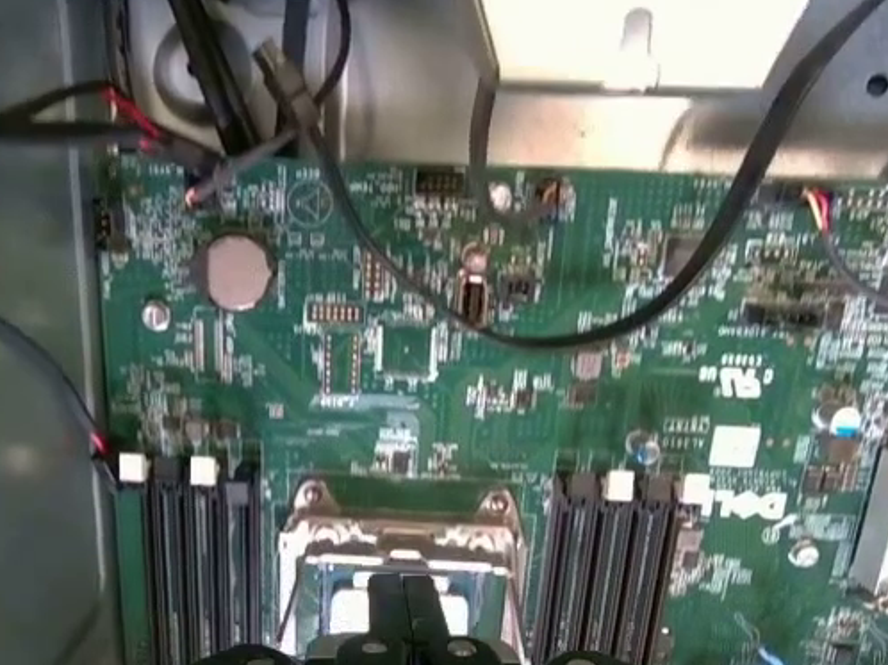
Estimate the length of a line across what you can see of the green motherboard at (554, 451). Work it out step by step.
Actual span ≈ 22.6 cm
Edge pixels: (113, 436), (878, 462)
Apparent span = √((878 − 113)² + (462 − 436)²) = 765 px
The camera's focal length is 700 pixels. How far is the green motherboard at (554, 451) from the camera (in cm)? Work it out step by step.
Distance = focal length × actual span / apparent span = 700 × 22.6 / 765 = 20.7 cm
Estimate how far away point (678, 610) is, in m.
0.221
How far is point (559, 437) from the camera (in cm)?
20.7
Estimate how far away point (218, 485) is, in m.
0.203
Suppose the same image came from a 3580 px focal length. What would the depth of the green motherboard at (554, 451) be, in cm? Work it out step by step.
Distance = focal length × actual span / apparent span = 3580 × 22.6 / 765 = 105.8 cm
